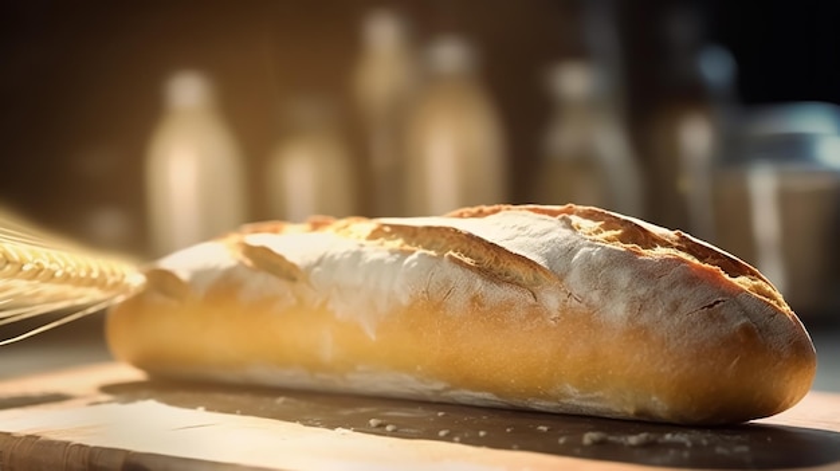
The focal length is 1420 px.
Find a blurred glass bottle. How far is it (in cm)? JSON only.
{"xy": [385, 103], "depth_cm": 148.1}
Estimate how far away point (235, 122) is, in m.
1.521
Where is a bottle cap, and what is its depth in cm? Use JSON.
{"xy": [189, 90], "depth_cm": 152.3}
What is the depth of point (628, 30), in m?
1.435
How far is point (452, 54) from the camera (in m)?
1.460
